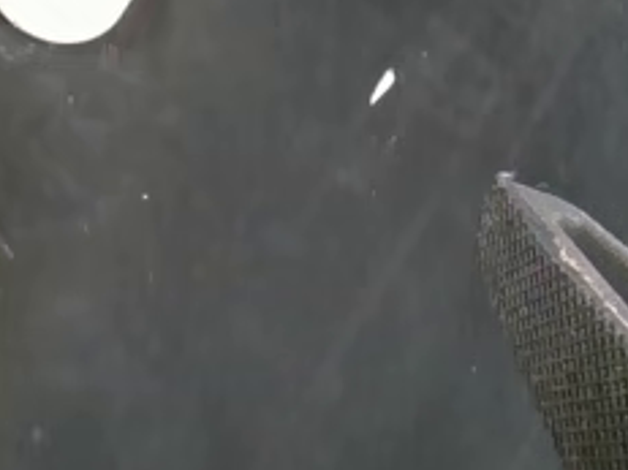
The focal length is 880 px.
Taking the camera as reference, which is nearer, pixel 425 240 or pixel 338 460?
pixel 338 460

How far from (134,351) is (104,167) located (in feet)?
0.22

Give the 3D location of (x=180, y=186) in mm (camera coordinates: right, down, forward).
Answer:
(-48, -18, 314)

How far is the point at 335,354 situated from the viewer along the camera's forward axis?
32.3cm

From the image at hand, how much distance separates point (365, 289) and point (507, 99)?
12.8 cm

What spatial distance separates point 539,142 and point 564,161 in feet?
0.05

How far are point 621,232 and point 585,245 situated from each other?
327 mm

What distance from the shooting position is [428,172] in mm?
379

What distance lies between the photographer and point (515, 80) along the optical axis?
0.43m

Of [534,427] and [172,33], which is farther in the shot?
[534,427]

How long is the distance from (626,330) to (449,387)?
24.7cm

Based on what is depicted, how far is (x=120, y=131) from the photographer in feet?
1.01

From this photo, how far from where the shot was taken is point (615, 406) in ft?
0.34

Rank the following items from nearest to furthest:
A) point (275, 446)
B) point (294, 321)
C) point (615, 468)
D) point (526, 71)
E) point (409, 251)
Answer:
point (615, 468) < point (275, 446) < point (294, 321) < point (409, 251) < point (526, 71)

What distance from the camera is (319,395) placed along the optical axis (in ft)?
1.03

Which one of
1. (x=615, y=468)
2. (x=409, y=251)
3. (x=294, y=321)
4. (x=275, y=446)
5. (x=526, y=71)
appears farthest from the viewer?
(x=526, y=71)

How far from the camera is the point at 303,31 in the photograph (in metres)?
0.37

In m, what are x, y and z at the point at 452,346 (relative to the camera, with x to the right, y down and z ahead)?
(0.049, 0.042, 0.353)

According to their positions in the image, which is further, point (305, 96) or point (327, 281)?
point (305, 96)

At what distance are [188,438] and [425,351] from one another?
0.10 meters

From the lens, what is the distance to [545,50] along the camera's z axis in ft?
1.45

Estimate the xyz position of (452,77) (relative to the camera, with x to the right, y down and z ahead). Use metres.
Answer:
(0.056, -0.068, 0.407)

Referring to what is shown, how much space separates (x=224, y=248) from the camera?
31.4 centimetres
